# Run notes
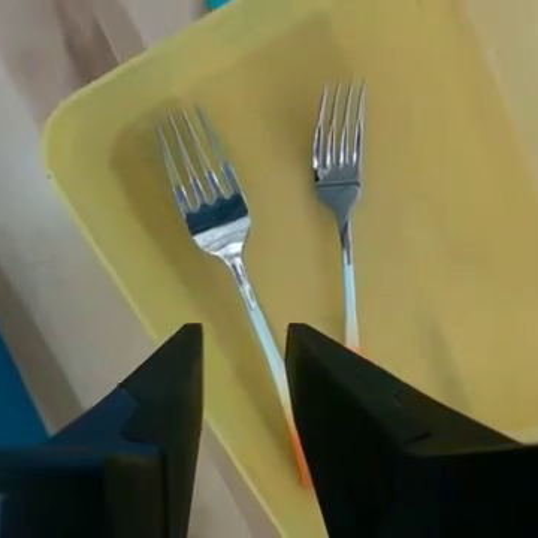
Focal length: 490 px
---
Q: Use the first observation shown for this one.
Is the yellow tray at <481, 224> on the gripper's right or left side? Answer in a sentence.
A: The yellow tray at <481, 224> lies to the gripper's right.
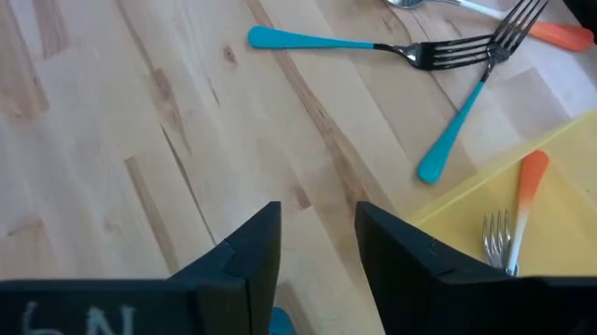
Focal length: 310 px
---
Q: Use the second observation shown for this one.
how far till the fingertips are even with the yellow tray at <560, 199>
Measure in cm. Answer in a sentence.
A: The along-axis distance from the fingertips to the yellow tray at <560, 199> works out to 11.7 cm.
